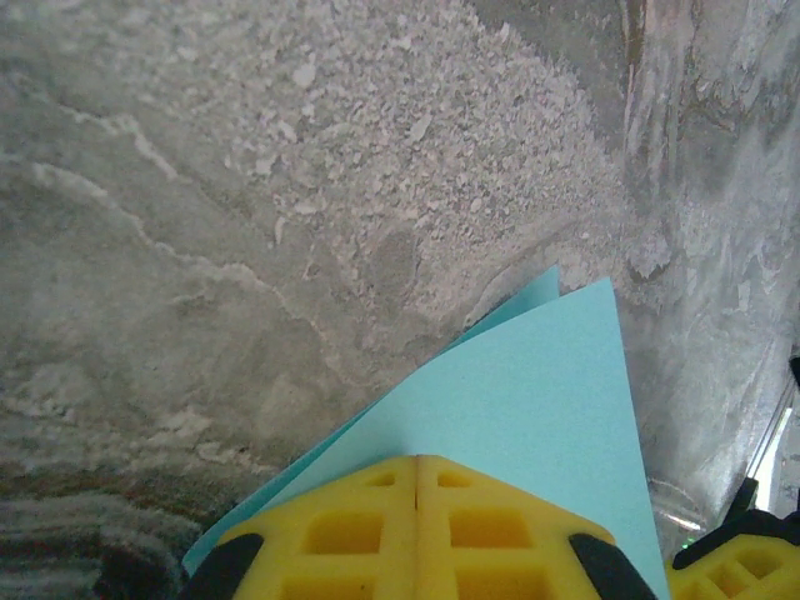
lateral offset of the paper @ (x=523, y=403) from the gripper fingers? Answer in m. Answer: right 0.03 meters
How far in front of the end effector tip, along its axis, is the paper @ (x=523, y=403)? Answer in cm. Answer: 3 centimeters
